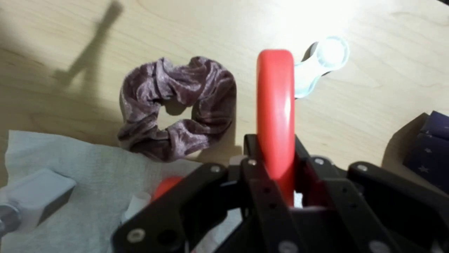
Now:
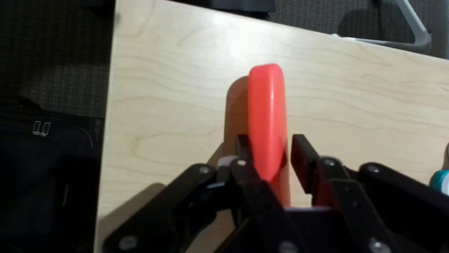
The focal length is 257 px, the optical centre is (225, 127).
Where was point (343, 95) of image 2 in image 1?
out of view
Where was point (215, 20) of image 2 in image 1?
out of view
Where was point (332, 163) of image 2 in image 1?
on the gripper
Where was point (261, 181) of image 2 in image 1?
on the gripper
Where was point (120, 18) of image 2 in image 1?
out of view
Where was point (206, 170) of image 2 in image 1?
on the gripper
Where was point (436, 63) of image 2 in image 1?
out of view
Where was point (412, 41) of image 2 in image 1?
out of view
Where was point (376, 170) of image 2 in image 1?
on the gripper
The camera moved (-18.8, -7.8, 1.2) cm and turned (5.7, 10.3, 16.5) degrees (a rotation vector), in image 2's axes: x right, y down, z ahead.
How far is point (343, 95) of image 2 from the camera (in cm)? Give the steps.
Match in image 1: out of view, so can't triangulate
Estimated depth ≈ 21.2 cm
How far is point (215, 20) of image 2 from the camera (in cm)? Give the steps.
Match in image 1: out of view, so can't triangulate
Estimated depth ≈ 18.3 cm
